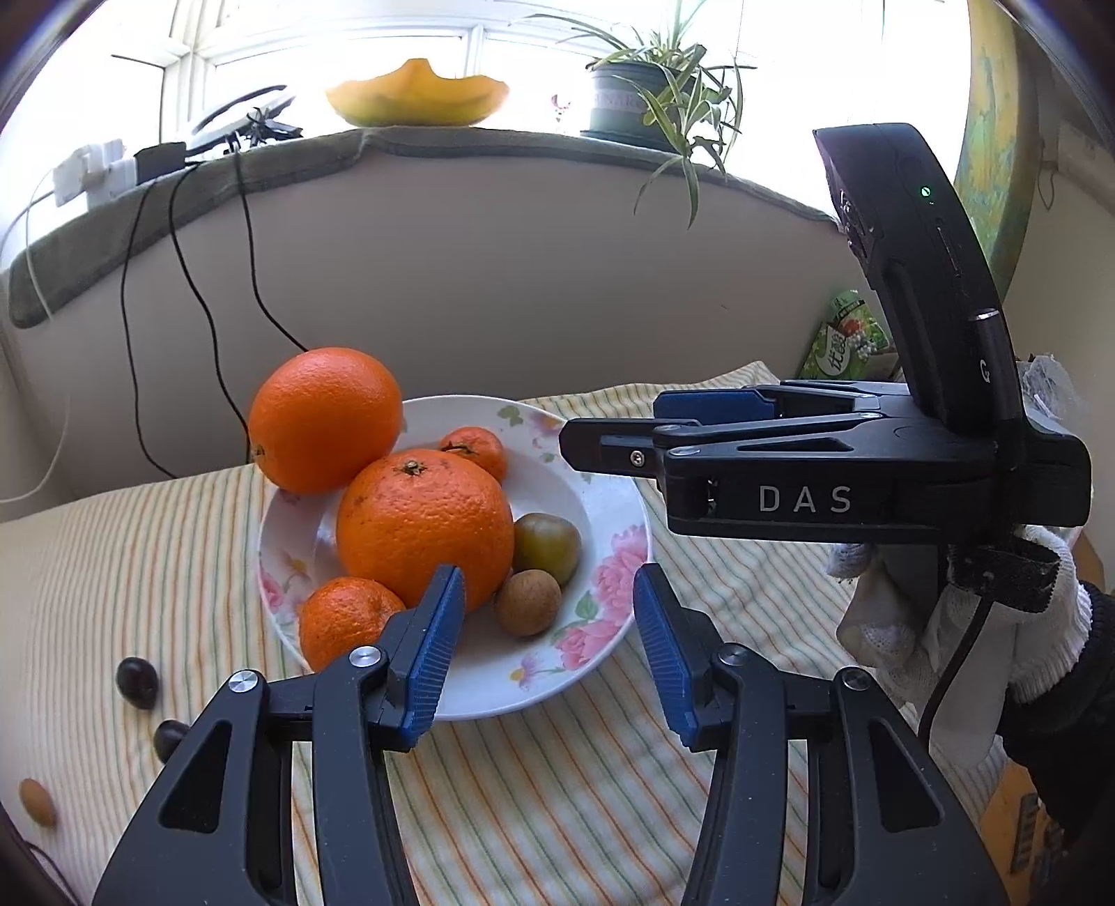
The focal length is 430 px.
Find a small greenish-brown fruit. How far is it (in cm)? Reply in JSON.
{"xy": [528, 602], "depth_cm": 15.6}
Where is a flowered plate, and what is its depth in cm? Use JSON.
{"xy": [497, 674], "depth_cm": 14.0}
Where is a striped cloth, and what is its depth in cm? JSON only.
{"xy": [571, 797], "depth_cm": 12.5}
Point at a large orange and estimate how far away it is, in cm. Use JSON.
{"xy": [416, 511], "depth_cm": 14.2}
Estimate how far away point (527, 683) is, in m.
0.133
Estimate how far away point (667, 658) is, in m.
0.077
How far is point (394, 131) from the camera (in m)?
0.253
